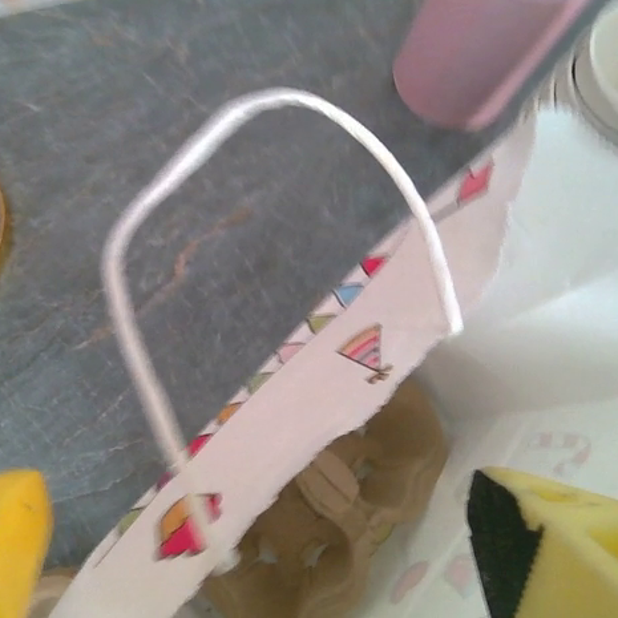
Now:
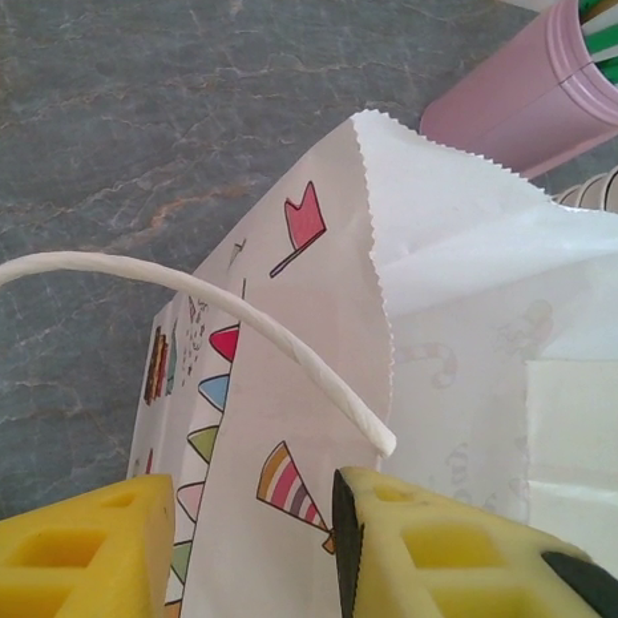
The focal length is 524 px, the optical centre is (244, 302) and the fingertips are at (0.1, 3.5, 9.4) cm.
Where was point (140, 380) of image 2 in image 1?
[212, 412]
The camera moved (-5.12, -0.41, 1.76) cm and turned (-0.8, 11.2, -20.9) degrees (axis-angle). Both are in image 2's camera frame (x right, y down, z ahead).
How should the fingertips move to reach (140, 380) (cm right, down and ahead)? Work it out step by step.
In image 1: (212, 412)
Lens distortion: small
Without the rotation = (212, 412) rotated by (0.8, -11.2, 20.9) degrees = (71, 370)
Shift in x = 71 - 140 = -69 px
Pixels from centre = 71 - 244 = -173 px
Depth = (focal length * move right - pixels from centre * move ahead) / shift = (524 * (-5.12) - (-173) * 1.76) / (-69) = (-2682.88 - (-304.48)) / (-69) = -2378.4 / (-69) = 34.5 cm
Right of the camera = (x - centre x) * depth / focal length = (140 - 244) * 34.5 / 524 = -6.8 cm
Down from the camera = (y - centre y) * depth / focal length = (380 - 302) * 34.5 / 524 = 5.1 cm
Offset = (right, down, depth) - fingertips = (-6.8, 5.1, 34.5) - (0.1, 3.5, 9.4) = (-6.9, 1.6, 25.1) cm
Is that point where the fingertips would close? no
